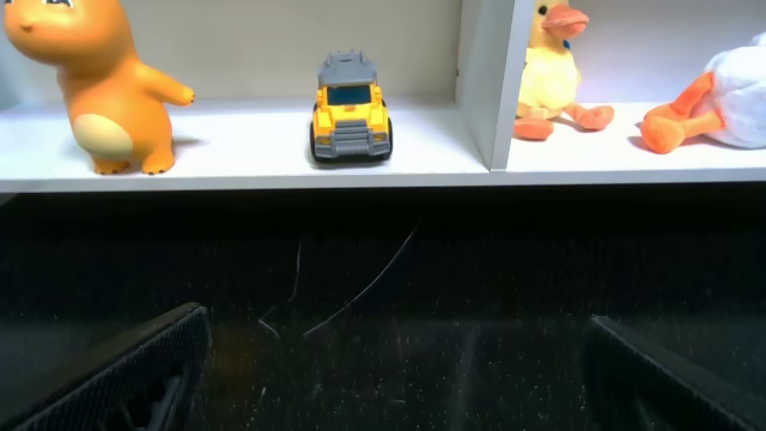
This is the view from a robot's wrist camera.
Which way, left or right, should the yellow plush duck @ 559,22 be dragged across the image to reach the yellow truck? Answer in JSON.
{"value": "left"}

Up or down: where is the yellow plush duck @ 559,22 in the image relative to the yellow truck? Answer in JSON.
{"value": "up"}

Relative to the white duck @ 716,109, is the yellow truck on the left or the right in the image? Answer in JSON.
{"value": "left"}

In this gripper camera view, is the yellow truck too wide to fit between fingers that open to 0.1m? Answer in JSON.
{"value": false}

